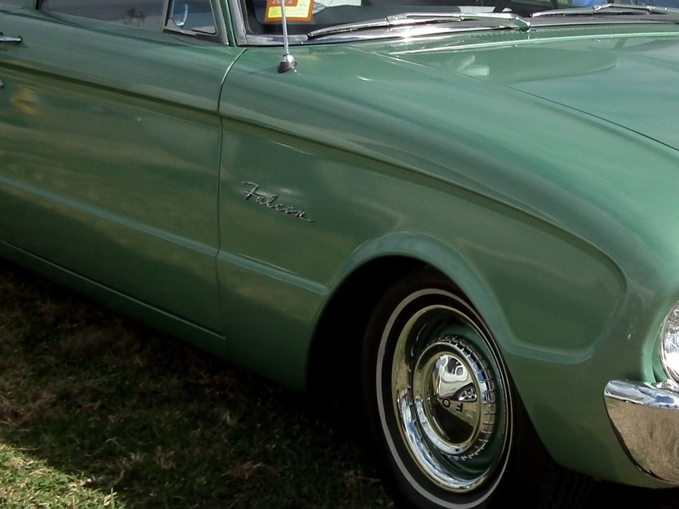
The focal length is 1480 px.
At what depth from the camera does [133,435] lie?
4084 millimetres

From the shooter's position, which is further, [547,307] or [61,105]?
[61,105]

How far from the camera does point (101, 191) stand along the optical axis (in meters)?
4.15

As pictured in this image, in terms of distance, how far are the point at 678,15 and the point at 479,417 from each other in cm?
169

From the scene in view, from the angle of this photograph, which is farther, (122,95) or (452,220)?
(122,95)

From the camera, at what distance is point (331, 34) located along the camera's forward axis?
3.74 meters

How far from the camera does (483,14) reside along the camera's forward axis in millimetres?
3959

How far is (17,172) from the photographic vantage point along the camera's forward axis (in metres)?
4.58

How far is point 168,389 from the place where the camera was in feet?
14.5

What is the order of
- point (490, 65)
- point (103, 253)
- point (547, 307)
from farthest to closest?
point (103, 253), point (490, 65), point (547, 307)

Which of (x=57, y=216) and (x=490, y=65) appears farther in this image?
(x=57, y=216)

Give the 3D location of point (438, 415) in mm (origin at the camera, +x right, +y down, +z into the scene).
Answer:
(223, 361, 3330)

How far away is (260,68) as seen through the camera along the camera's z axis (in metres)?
3.63

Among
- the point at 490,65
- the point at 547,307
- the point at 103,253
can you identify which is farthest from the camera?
the point at 103,253

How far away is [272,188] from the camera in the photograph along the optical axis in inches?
139

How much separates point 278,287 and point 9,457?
925mm

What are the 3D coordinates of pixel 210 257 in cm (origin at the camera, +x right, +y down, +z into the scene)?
(-32, 1, 377)

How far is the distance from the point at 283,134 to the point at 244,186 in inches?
8.2

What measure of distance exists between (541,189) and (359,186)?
0.57 metres

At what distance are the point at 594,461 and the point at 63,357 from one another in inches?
92.0

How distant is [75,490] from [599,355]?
1.57 meters

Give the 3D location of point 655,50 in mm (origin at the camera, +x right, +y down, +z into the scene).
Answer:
(832, -539, 3849)

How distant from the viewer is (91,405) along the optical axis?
14.2 ft
